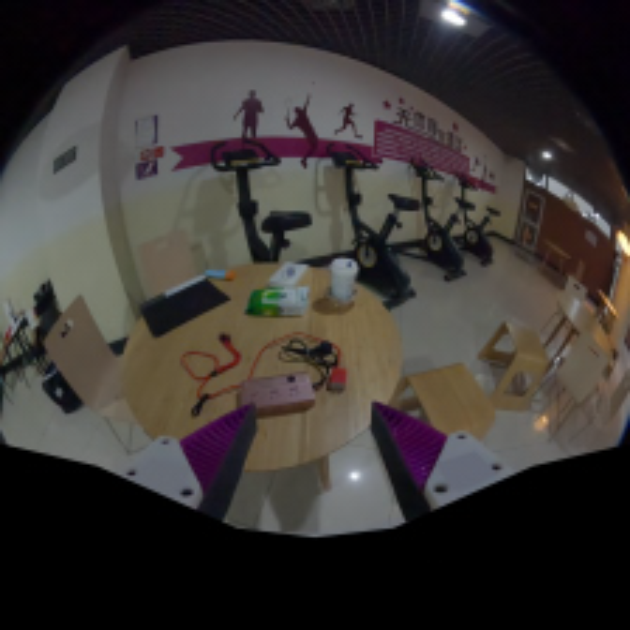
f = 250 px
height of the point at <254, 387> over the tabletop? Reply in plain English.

The point at <254, 387> is 3.1 centimetres above the tabletop.

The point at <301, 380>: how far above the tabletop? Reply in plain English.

The point at <301, 380> is 3.2 centimetres above the tabletop.

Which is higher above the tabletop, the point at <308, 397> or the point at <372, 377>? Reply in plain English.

Of the point at <308, 397> and the point at <372, 377>, the point at <308, 397> is higher.

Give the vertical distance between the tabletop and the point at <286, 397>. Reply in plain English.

Measured up from the tabletop, the point at <286, 397> is at 3.0 centimetres.

